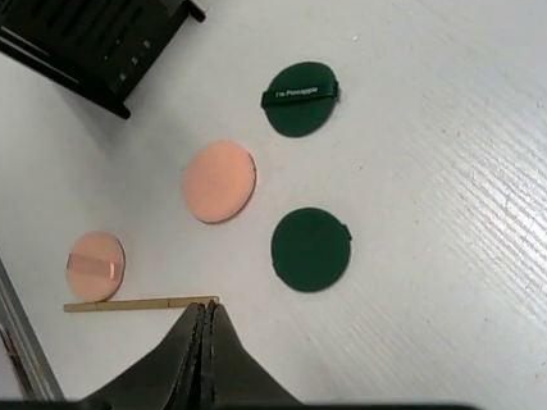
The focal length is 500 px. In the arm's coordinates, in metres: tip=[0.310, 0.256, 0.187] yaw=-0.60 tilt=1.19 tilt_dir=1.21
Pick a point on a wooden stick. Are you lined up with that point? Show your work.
Wooden stick: pixel (146, 303)
Where the gripper would land if lowered vertically: (366, 348)
Error right in the image ≈ -0.165 m
Error up in the image ≈ 0.038 m
Image right, in the arm's axes = (cos(yaw), sin(yaw)) = (cos(-0.60), sin(-0.60)) = (0.825, -0.565)
Image up, in the arm's axes = (-sin(yaw), cos(yaw)) = (0.565, 0.825)
Move = error right · image right + error up · image up = -0.165 · (0.825, -0.565) + 0.038 · (0.565, 0.825) = (-0.115, 0.125) m
Target = tip + move = (0.310, 0.256) + (-0.115, 0.125) = (0.195, 0.381) m
Distance to move = √((-0.115)² + 0.125²) = 0.170 m
Lined up (within 0.02 m)? 0.170 ≥ 0.02, so no
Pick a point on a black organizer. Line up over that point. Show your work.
Black organizer: pixel (87, 13)
Where the gripper would land if lowered vertically: (366, 348)
Error right in the image ≈ -0.160 m
Error up in the image ≈ 0.234 m
Image right, in the arm's axes = (cos(yaw), sin(yaw)) = (cos(-0.60), sin(-0.60)) = (0.825, -0.565)
Image up, in the arm's axes = (-sin(yaw), cos(yaw)) = (0.565, 0.825)
Move = error right · image right + error up · image up = -0.160 · (0.825, -0.565) + 0.234 · (0.565, 0.825) = (0.000, 0.283) m
Target = tip + move = (0.310, 0.256) + (0.000, 0.283) = (0.310, 0.539) m
Distance to move = √(0.000² + 0.283²) = 0.283 m
Already lined up (within 0.02 m)? 0.283 ≥ 0.02, so no
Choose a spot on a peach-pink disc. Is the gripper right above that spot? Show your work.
Peach-pink disc: pixel (220, 174)
Where the gripper would land if lowered vertically: (366, 348)
Error right in the image ≈ -0.095 m
Error up in the image ≈ 0.124 m
Image right, in the arm's axes = (cos(yaw), sin(yaw)) = (cos(-0.60), sin(-0.60)) = (0.825, -0.565)
Image up, in the arm's axes = (-sin(yaw), cos(yaw)) = (0.565, 0.825)
Move = error right · image right + error up · image up = -0.095 · (0.825, -0.565) + 0.124 · (0.565, 0.825) = (-0.008, 0.156) m
Target = tip + move = (0.310, 0.256) + (-0.008, 0.156) = (0.302, 0.412) m
Distance to move = √((-0.008)² + 0.156²) = 0.156 m
Lined up (within 0.02 m)? 0.156 ≥ 0.02, so no
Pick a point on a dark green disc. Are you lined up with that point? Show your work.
Dark green disc: pixel (311, 241)
Where the gripper would land if lowered vertically: (366, 348)
Error right in the image ≈ -0.029 m
Error up in the image ≈ 0.067 m
Image right, in the arm's axes = (cos(yaw), sin(yaw)) = (cos(-0.60), sin(-0.60)) = (0.825, -0.565)
Image up, in the arm's axes = (-sin(yaw), cos(yaw)) = (0.565, 0.825)
Move = error right · image right + error up · image up = -0.029 · (0.825, -0.565) + 0.067 · (0.565, 0.825) = (0.014, 0.072) m
Target = tip + move = (0.310, 0.256) + (0.014, 0.072) = (0.324, 0.328) m
Distance to move = √(0.014² + 0.072²) = 0.073 m
Lined up (within 0.02 m)? 0.073 ≥ 0.02, so no
